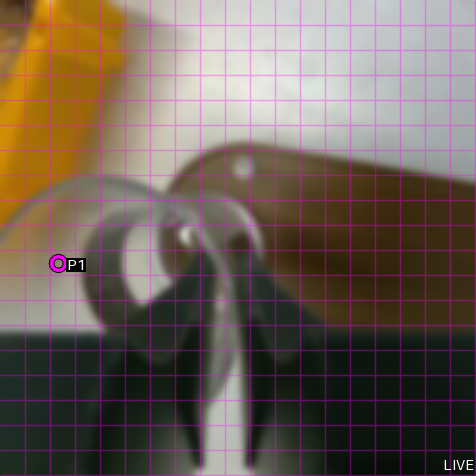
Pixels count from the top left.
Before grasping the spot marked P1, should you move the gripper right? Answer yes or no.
No
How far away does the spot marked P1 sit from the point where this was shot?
Approximately 16 cm
